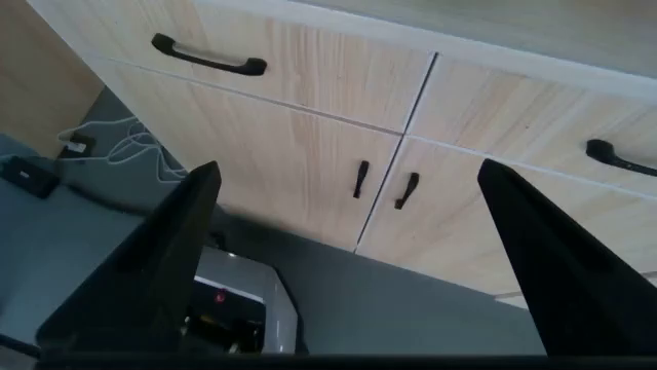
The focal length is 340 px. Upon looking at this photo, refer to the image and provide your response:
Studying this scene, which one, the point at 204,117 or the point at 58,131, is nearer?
the point at 204,117

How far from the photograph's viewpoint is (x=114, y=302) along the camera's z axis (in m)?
0.068

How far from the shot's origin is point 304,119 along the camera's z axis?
0.441 metres

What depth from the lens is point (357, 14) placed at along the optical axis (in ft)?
0.881

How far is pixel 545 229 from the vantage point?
0.289 ft

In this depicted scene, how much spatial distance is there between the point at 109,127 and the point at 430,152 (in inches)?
55.21

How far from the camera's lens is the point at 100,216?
49.34 inches

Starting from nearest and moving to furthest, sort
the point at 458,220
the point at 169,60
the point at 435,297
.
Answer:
the point at 169,60 → the point at 458,220 → the point at 435,297

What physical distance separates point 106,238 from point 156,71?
40.84 inches

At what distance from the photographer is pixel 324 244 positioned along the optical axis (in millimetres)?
1191

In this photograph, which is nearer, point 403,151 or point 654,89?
point 654,89

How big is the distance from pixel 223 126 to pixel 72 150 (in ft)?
3.862

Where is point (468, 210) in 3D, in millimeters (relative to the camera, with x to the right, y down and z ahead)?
(251, 48, 595)

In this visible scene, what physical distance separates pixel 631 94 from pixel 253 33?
1.058ft

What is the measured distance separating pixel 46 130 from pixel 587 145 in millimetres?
1650

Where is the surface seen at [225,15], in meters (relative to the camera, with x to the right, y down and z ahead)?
(-0.092, -0.150, 0.300)

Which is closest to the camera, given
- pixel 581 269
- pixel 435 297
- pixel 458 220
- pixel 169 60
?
pixel 581 269

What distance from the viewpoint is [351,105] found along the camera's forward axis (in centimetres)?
37.9

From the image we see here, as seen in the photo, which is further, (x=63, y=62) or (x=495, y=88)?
(x=63, y=62)

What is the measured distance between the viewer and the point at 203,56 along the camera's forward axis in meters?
0.368

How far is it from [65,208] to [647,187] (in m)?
1.627

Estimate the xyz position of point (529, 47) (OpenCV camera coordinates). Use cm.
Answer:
(15.6, -10.4, 25.7)

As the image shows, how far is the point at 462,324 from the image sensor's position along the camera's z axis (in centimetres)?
108.2
